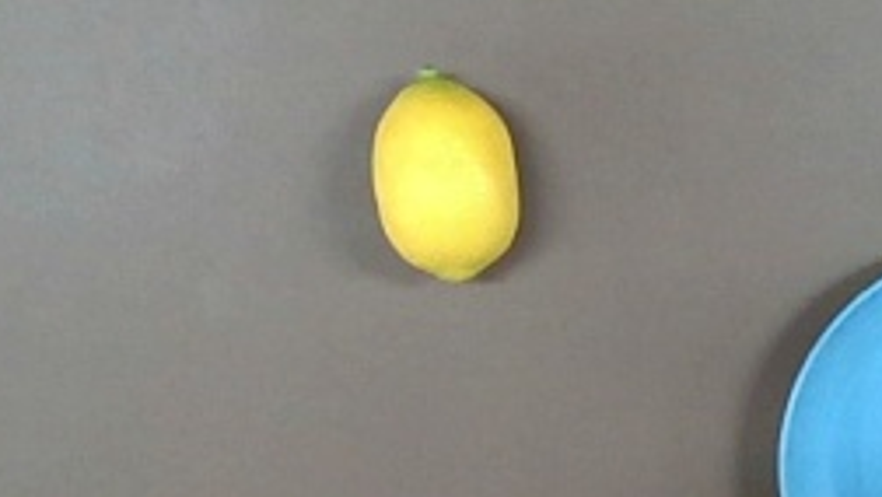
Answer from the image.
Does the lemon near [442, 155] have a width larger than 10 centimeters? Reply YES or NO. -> NO
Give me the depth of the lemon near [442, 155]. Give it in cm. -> 56.8 centimeters
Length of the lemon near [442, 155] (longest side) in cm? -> 9.1 centimeters
